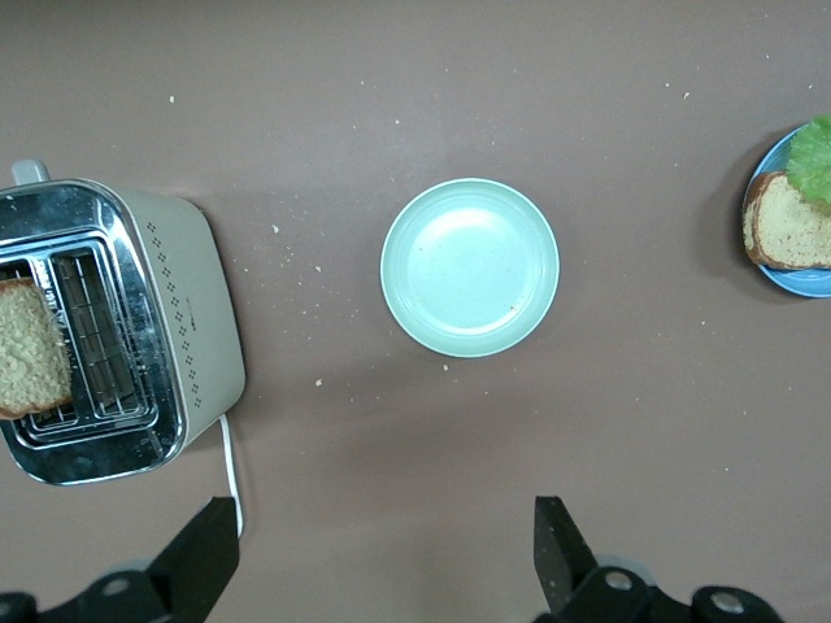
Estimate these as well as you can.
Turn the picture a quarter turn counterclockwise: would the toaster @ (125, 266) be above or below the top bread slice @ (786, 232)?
below
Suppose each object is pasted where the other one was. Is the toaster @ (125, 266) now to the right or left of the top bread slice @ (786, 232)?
right
